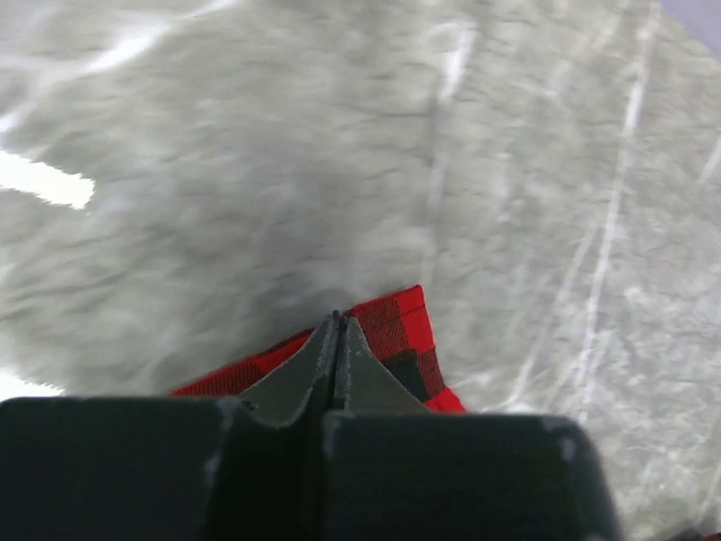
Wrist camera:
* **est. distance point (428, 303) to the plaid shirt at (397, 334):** 0.019 m
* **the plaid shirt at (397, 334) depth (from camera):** 0.161 m
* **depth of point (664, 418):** 0.245 m
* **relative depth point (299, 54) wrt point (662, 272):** -0.090 m
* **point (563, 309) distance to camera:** 0.200 m
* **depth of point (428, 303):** 0.169 m
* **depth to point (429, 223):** 0.164 m
